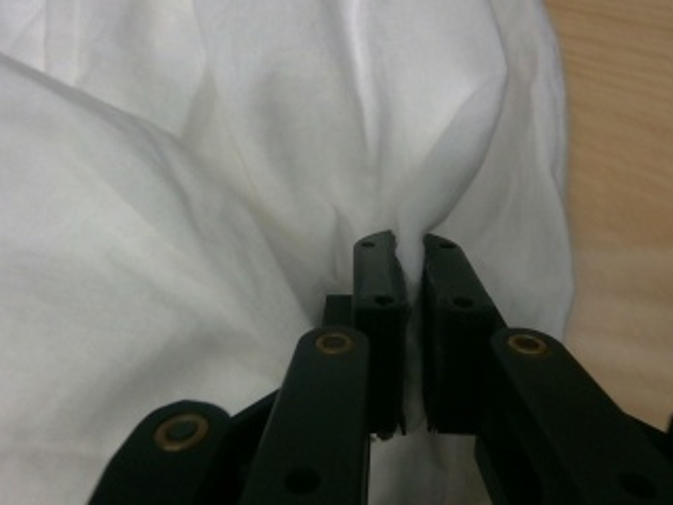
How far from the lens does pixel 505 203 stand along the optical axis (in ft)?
0.359

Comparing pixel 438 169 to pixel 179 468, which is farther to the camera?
pixel 438 169

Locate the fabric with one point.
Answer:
(375, 158)

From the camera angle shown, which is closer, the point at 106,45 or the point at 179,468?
the point at 179,468

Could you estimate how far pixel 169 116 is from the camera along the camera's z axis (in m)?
0.154

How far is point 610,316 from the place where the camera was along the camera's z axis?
0.111 meters

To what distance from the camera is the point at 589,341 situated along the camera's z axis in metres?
0.109

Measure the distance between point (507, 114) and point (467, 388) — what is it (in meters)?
0.080

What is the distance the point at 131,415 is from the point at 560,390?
91mm

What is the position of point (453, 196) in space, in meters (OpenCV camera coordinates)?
(0.029, -0.014, 0.111)

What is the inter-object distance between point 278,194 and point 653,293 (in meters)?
0.102

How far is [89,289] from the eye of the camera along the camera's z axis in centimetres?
12.4

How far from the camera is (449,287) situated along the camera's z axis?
0.081 m

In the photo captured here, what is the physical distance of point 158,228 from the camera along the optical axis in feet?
0.418

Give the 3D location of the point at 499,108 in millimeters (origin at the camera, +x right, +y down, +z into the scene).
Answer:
(44, -39, 121)

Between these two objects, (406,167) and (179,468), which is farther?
(406,167)

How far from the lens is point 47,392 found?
109 mm

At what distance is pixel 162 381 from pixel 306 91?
92 mm
